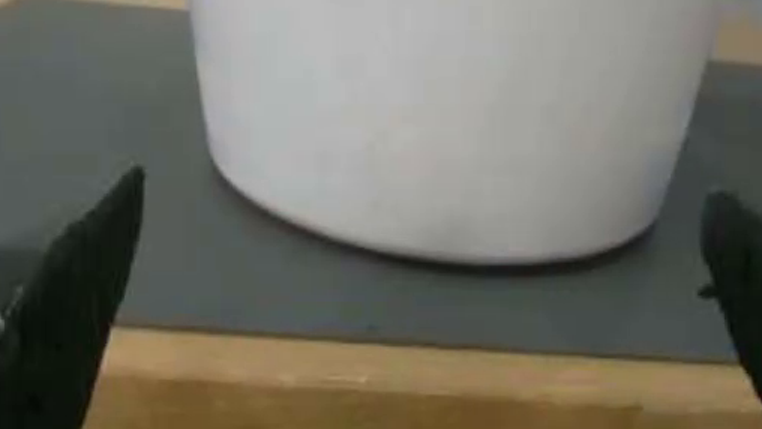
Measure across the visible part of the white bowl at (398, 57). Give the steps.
Physical size ~ 17.7 cm
Edges: (196, 42), (700, 80)
Size in pixels = sqrt((700 - 196)**2 + (80 - 42)**2) = 505 px
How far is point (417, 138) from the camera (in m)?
0.228
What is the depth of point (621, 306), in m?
0.236
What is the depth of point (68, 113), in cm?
34.7
